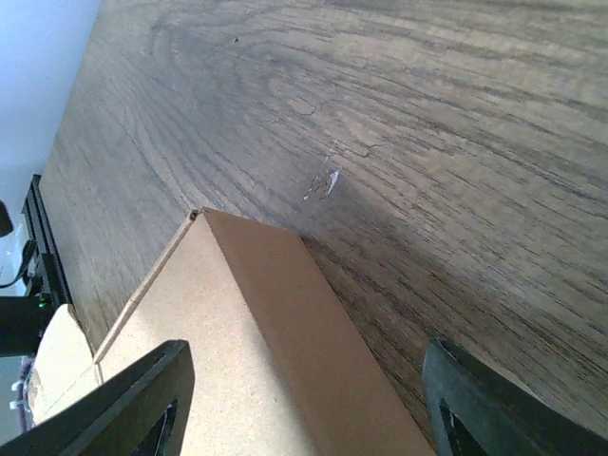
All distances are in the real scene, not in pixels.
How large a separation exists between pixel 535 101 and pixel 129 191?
1.033 feet

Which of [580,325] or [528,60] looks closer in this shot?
[580,325]

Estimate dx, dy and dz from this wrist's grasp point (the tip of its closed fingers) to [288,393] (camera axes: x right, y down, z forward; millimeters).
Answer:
(-5, 11, 6)

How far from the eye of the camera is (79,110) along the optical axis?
0.480m

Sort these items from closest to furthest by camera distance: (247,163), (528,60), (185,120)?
(528,60)
(247,163)
(185,120)

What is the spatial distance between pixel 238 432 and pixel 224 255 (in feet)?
0.179

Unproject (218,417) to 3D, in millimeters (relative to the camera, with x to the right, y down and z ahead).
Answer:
(-26, 59, 115)

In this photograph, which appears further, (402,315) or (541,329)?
(402,315)

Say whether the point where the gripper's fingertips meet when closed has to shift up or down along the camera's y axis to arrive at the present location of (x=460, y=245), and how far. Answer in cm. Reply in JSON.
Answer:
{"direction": "up", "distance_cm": 2.8}

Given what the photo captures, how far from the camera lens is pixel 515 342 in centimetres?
11.7

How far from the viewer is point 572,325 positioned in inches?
4.25

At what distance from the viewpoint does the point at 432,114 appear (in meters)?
0.148

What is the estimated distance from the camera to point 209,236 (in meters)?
0.131

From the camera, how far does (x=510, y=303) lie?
4.70 inches

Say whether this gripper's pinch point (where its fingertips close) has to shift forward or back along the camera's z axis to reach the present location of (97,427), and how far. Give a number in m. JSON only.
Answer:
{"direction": "back", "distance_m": 0.038}

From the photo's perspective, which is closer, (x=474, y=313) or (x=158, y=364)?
(x=158, y=364)

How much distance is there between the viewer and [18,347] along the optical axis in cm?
37.6

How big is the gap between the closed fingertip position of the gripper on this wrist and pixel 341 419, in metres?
0.025

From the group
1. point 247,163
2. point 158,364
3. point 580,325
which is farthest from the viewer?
point 247,163

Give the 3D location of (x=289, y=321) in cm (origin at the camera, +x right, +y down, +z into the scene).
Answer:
(-0.4, 3.1, 12.3)

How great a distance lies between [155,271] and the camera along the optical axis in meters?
0.152

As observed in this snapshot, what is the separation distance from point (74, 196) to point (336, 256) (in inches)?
15.66

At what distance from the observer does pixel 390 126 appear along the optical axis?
0.525 ft

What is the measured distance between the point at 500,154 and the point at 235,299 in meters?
0.103

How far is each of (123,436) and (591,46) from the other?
16.2 centimetres

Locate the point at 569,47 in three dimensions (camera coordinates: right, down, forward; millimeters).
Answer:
(87, -59, 119)

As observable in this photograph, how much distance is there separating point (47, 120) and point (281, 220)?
56.5 centimetres
